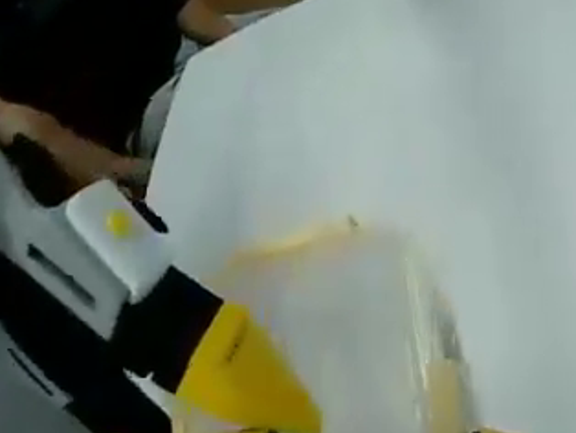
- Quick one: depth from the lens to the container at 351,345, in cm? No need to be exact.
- 20 cm
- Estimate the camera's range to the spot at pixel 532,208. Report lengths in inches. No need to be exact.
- 7 in
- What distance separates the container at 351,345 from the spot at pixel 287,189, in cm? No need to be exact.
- 12 cm
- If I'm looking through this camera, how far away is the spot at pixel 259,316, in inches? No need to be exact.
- 9 in
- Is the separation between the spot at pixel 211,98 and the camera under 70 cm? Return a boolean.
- true
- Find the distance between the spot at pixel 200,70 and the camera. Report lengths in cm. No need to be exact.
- 44 cm
